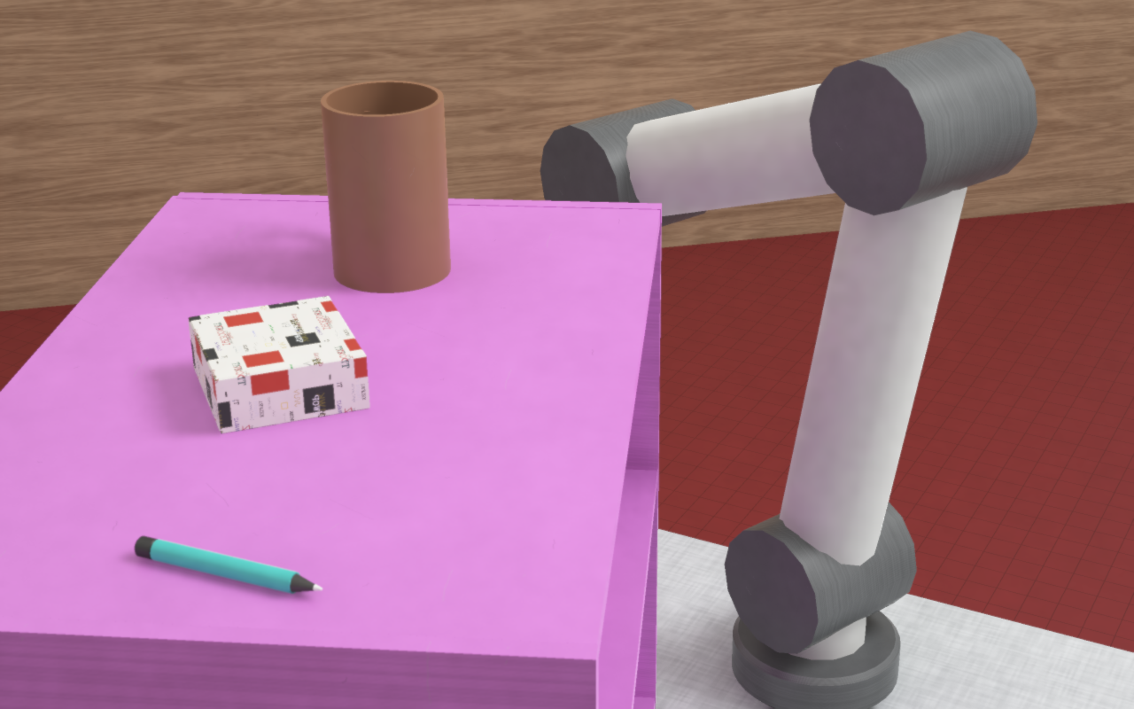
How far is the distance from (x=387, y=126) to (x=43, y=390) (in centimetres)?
23.1

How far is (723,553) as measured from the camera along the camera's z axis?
147.8 centimetres

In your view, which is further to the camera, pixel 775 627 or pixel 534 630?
pixel 775 627

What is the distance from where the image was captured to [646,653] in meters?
1.259

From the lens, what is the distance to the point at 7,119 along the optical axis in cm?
381.5

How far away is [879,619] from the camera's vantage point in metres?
1.324

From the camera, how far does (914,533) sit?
3.062 meters

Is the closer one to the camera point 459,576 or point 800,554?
point 459,576

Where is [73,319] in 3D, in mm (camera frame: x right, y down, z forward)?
(-274, -19, 968)

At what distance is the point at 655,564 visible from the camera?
4.024ft

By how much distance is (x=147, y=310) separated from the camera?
3.209 feet

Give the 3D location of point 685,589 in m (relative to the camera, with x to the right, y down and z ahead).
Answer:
(0.097, 0.193, 1.428)

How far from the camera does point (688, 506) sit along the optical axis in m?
3.155

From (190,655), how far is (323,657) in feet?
0.176

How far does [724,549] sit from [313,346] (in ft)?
2.284

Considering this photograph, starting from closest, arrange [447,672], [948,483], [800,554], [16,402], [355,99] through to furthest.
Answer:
[447,672] < [16,402] < [355,99] < [800,554] < [948,483]

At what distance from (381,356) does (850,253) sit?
35.1 cm
